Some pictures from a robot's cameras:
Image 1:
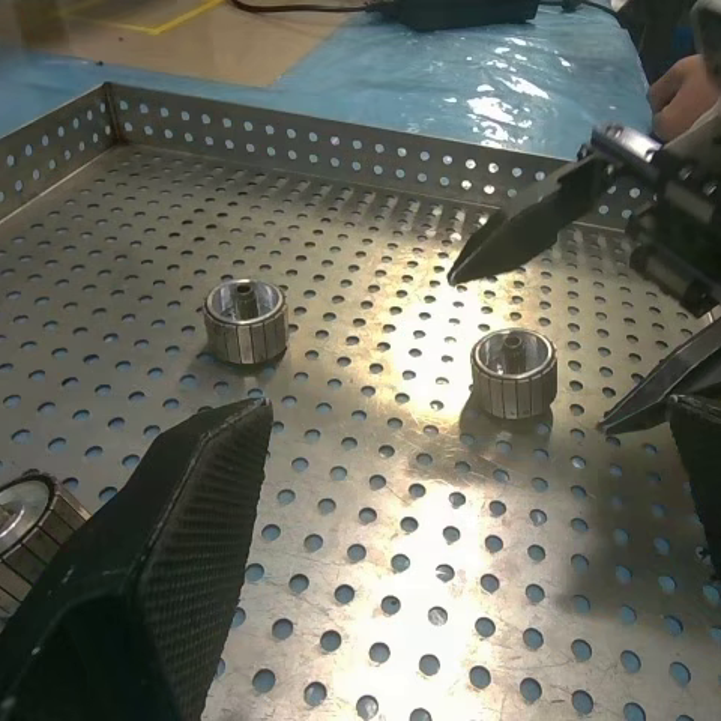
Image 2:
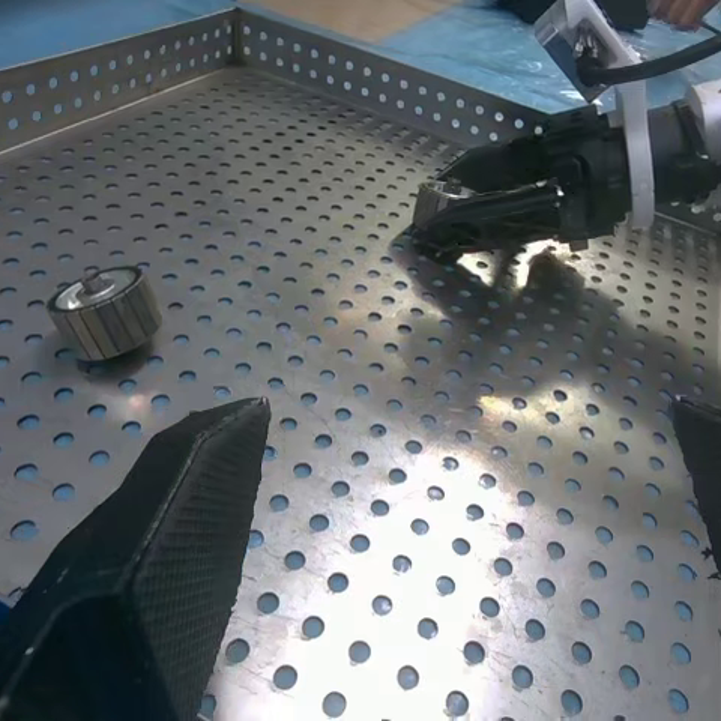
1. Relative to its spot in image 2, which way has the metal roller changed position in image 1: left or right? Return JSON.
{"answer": "right"}
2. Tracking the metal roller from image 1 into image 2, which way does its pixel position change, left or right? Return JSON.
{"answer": "left"}
